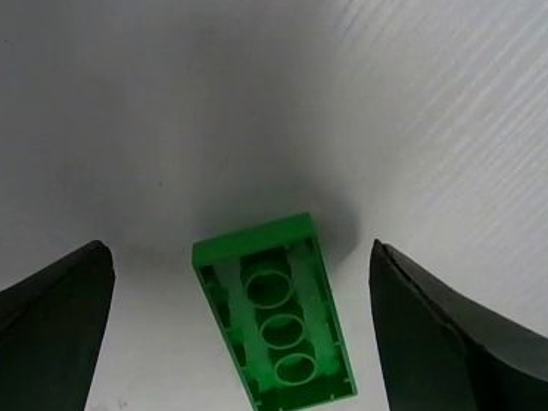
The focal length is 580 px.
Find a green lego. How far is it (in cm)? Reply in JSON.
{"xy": [261, 276], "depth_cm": 15.2}
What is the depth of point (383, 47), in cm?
13.2
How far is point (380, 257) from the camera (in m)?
0.137
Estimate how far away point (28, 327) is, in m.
0.096
